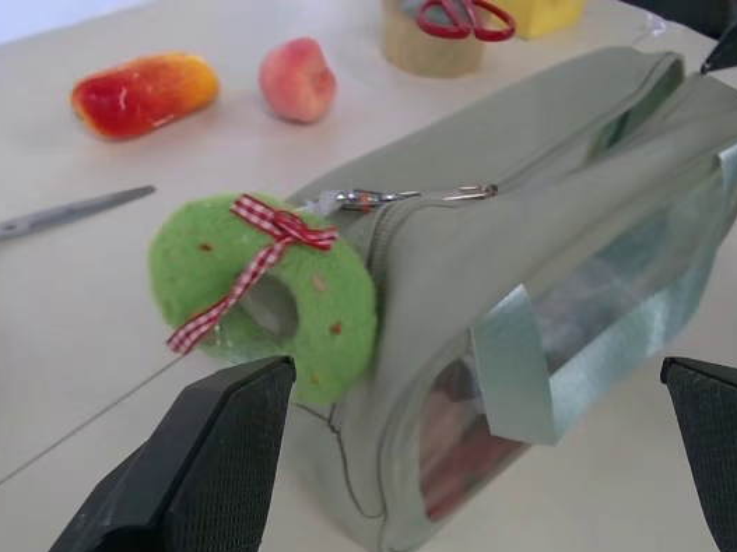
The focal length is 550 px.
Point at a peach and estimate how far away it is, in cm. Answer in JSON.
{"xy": [298, 84], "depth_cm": 42.1}
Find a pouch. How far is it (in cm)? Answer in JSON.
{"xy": [525, 296], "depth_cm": 16.9}
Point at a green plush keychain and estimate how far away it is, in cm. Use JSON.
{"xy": [255, 280], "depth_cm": 15.7}
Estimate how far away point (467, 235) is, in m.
0.167
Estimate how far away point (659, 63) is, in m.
0.243
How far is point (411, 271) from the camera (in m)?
0.161
